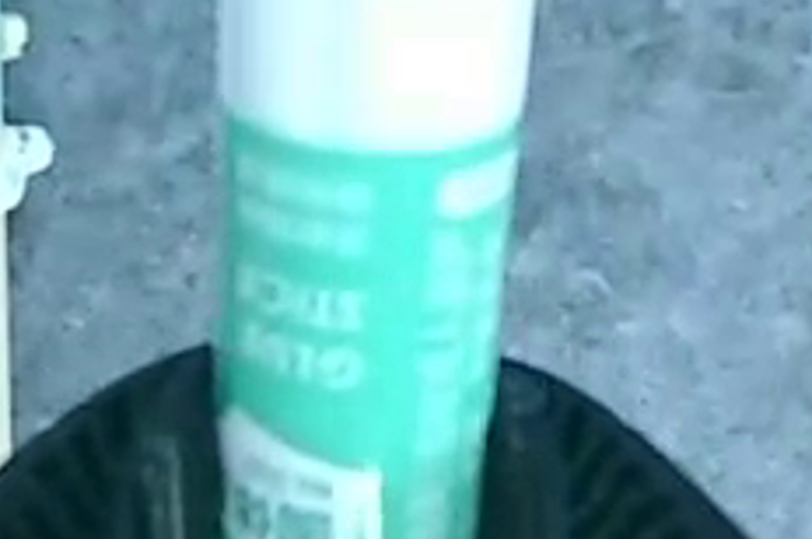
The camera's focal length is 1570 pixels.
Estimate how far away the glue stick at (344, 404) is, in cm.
11.9
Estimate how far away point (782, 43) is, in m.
0.16
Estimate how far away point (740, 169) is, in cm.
16.8
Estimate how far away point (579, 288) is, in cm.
17.6
